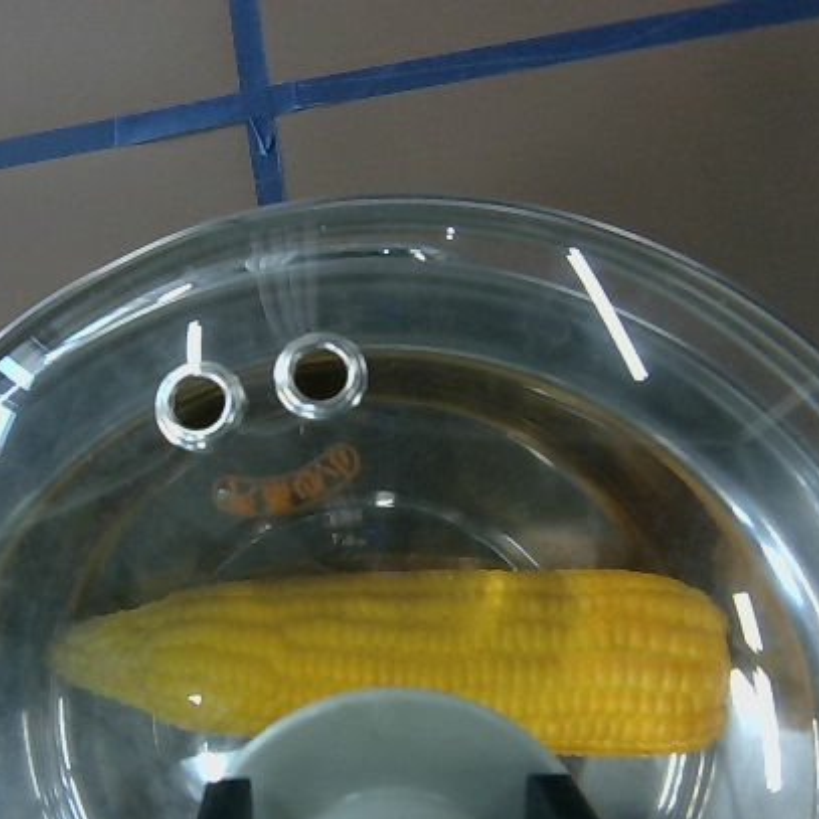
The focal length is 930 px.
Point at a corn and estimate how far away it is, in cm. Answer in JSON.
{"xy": [606, 663], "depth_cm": 22.8}
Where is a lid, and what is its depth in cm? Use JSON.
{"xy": [397, 383], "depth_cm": 23.4}
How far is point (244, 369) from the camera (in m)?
0.217
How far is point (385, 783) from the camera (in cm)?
15.1
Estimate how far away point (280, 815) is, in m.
0.151
